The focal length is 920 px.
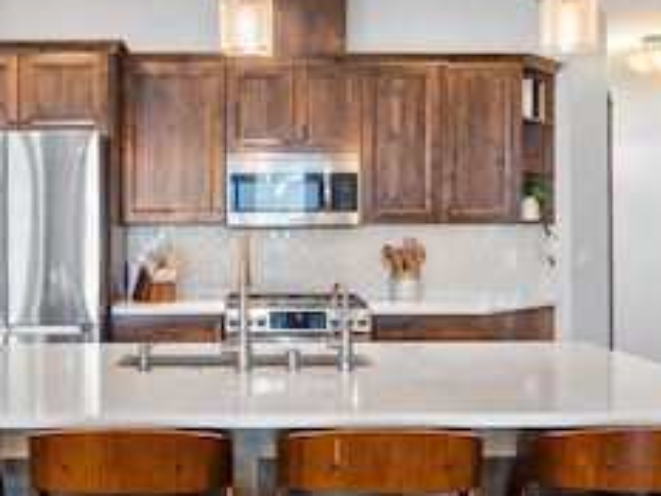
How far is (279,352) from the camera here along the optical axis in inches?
111

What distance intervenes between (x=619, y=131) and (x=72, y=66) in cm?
492

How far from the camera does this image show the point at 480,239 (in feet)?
18.0

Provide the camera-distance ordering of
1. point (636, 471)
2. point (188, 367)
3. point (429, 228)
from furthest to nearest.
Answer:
point (429, 228)
point (188, 367)
point (636, 471)

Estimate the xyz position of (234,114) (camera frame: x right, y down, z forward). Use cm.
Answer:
(-55, -75, 506)

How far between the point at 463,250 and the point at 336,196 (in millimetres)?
896

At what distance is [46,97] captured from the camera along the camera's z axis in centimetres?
474

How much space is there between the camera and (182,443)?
1909 millimetres

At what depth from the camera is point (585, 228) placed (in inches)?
224

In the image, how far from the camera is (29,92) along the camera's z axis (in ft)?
15.5

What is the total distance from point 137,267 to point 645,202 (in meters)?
4.32

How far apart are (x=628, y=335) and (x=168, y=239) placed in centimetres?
434

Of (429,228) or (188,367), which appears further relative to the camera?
(429,228)

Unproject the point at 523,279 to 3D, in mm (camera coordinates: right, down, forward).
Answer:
(1113, 174, 5553)

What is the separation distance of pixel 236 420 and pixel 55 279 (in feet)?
8.67

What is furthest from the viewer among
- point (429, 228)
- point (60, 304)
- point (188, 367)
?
point (429, 228)

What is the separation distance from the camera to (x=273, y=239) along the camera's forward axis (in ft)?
17.6

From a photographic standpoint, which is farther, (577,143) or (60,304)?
(577,143)

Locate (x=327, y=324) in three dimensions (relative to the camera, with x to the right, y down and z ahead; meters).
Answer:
(-0.03, 0.39, 4.82)

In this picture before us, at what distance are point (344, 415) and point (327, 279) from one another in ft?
11.0

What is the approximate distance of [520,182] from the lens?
206 inches

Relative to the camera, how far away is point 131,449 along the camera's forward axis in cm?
189

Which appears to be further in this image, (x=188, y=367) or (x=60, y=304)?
(x=60, y=304)
